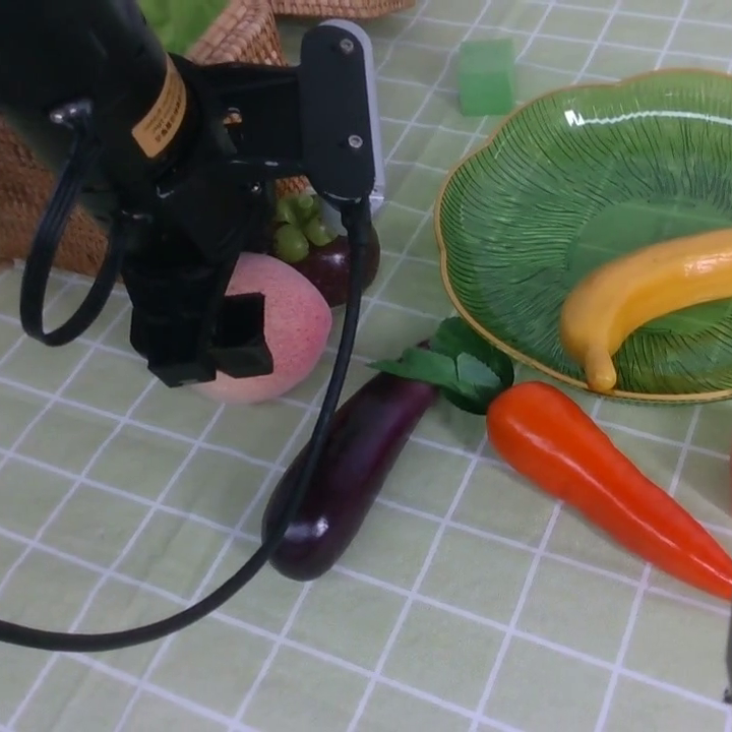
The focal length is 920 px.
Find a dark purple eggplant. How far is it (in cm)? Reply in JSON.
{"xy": [375, 420], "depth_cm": 44.7}
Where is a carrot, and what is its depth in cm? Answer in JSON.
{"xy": [551, 443], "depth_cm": 42.7}
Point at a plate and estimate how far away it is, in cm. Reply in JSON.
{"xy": [673, 154], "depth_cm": 56.6}
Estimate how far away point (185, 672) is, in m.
0.416
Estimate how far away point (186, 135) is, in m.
0.326
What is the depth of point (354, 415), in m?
0.448
